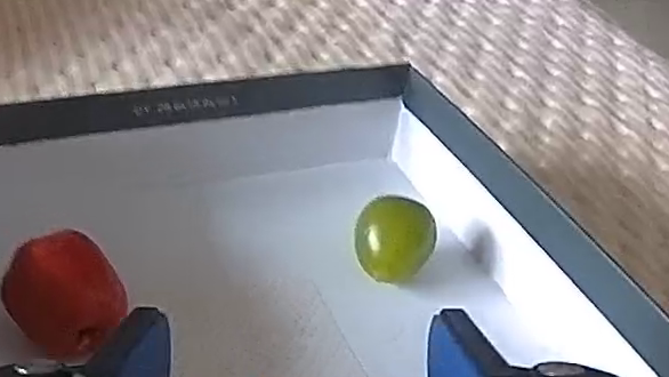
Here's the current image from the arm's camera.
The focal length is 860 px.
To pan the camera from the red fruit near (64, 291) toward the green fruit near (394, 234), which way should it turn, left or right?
Right.
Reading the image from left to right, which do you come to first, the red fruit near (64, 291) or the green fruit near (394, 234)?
The red fruit.
